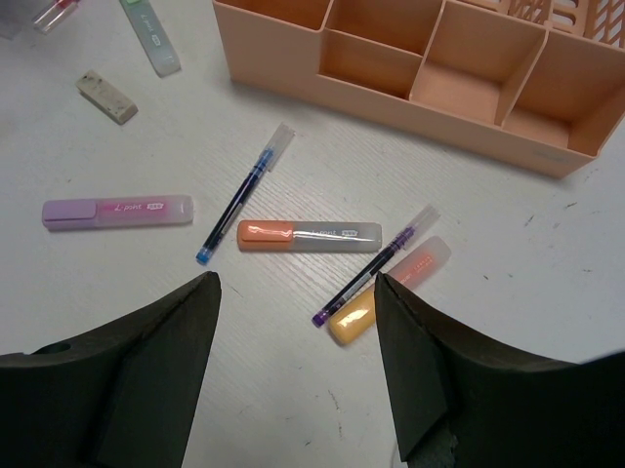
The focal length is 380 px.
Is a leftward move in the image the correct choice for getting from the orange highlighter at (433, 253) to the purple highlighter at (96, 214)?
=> yes
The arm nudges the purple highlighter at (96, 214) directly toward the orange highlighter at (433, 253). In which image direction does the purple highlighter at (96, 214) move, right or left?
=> right
